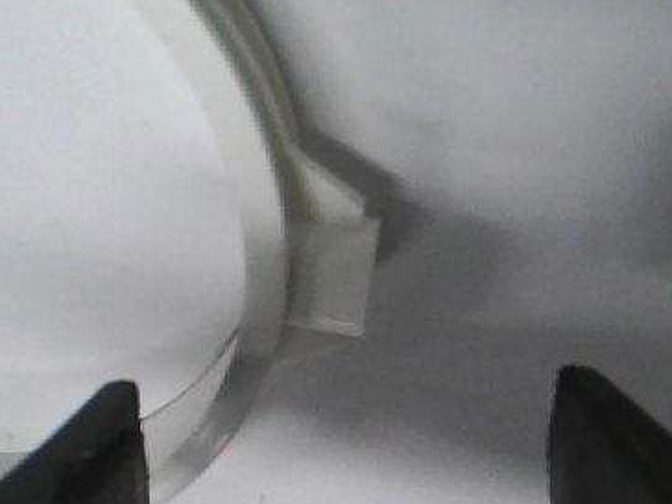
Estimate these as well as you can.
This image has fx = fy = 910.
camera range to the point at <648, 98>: 13 cm
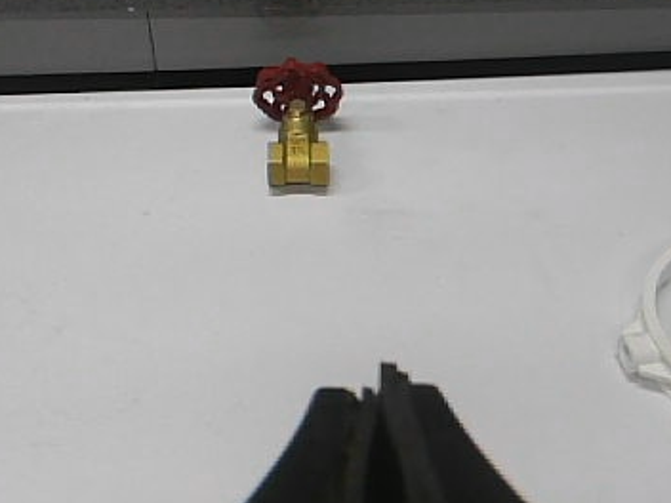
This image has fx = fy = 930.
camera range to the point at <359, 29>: 58 cm
